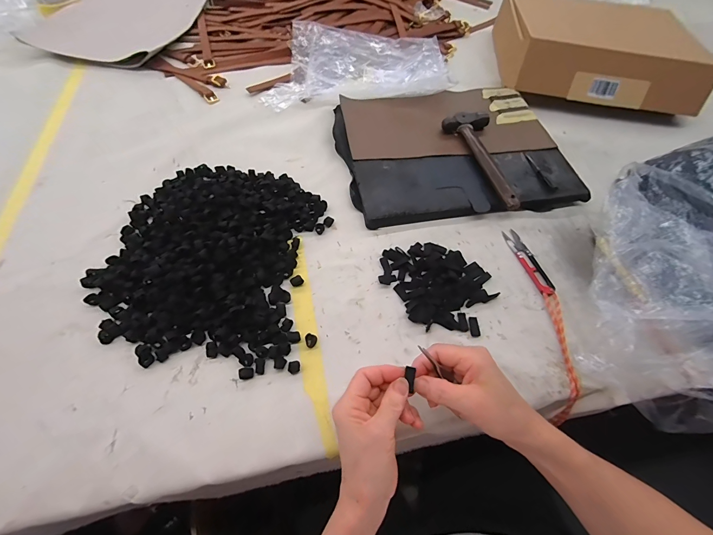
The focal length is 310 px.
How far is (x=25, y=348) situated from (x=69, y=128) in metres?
0.369

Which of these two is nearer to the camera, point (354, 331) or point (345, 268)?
point (354, 331)

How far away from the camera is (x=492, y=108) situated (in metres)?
0.582

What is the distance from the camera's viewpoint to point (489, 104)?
1.924ft

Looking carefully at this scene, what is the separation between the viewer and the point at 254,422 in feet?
1.056

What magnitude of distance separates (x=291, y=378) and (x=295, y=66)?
1.855 feet

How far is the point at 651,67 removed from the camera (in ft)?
1.907

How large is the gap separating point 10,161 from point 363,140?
1.974ft

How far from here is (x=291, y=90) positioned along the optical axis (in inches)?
22.97

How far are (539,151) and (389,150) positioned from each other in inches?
10.13

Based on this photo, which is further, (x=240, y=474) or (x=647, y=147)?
(x=647, y=147)

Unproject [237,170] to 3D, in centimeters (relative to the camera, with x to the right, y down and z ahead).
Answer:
(-18.2, -14.9, 48.1)

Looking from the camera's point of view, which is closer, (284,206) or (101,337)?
(101,337)

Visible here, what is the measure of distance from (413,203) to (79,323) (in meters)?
0.440

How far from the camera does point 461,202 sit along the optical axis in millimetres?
460

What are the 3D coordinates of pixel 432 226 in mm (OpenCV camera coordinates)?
(109, -59, 452)

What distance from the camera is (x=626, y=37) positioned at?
2.159 feet

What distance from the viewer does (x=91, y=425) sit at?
12.29 inches

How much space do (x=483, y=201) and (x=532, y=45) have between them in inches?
13.98

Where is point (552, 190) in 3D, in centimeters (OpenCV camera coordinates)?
(29.9, -11.7, 48.0)

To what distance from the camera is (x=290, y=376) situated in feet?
1.129

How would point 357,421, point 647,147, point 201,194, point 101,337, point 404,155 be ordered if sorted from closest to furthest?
1. point 357,421
2. point 101,337
3. point 201,194
4. point 404,155
5. point 647,147

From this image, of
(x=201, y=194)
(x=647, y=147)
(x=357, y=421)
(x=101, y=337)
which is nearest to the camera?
(x=357, y=421)
